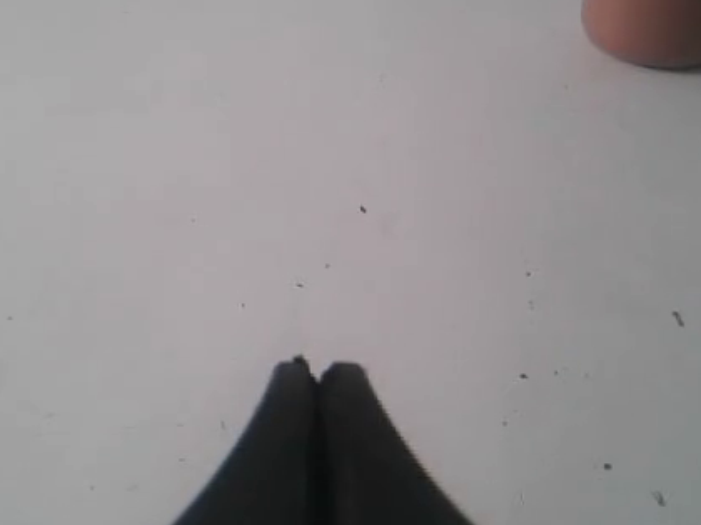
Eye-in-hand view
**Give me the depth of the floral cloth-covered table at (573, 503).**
There isn't a floral cloth-covered table in this view.

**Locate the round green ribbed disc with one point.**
No round green ribbed disc in view, so I can't say.

**Point to the table.**
(112, 140)

